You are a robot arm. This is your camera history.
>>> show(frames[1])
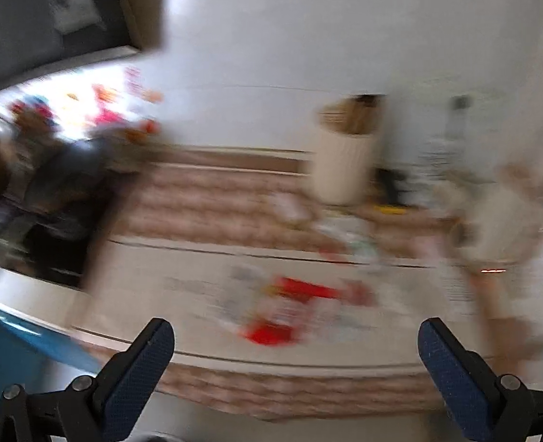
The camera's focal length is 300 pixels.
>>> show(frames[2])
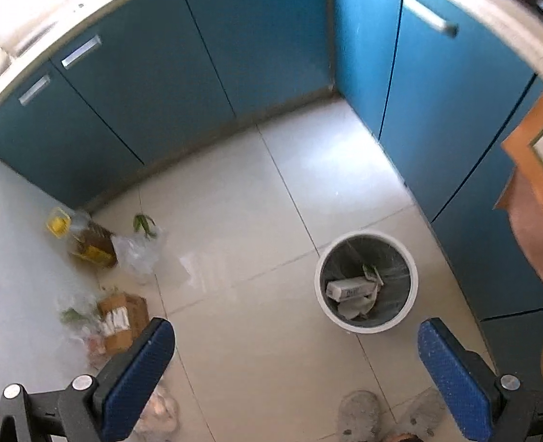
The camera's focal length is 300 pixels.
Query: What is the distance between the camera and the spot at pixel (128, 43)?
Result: Approx. 0.616 m.
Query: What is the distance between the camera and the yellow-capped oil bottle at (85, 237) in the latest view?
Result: Approx. 0.927 m.
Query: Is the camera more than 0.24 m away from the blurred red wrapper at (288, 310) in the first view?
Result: Yes.
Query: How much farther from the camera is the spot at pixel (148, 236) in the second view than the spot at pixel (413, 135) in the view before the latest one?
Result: 0.375 m.
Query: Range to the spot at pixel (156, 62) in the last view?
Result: Approx. 0.710 m.
